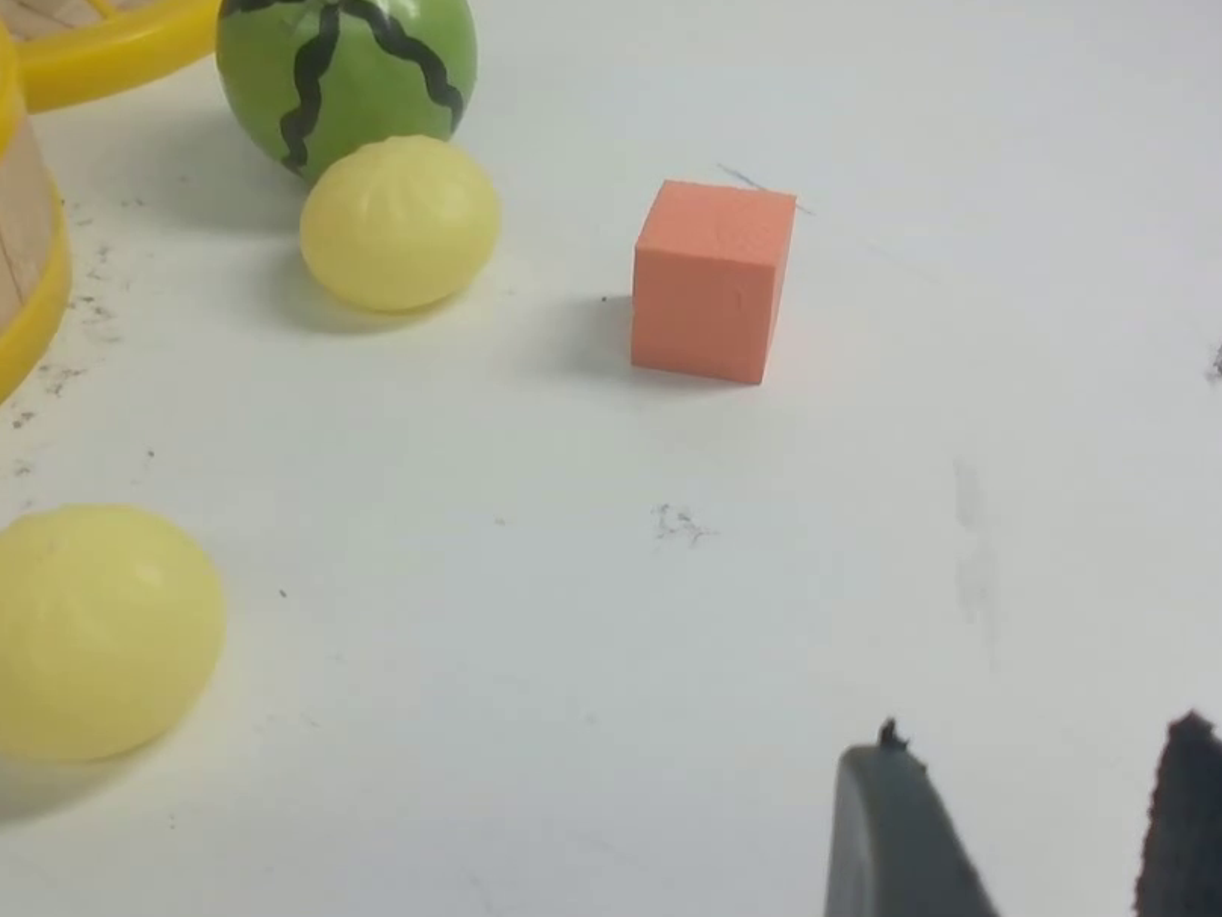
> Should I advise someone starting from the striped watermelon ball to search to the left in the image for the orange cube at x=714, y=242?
no
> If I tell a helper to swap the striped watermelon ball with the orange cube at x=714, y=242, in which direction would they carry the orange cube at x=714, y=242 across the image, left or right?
left
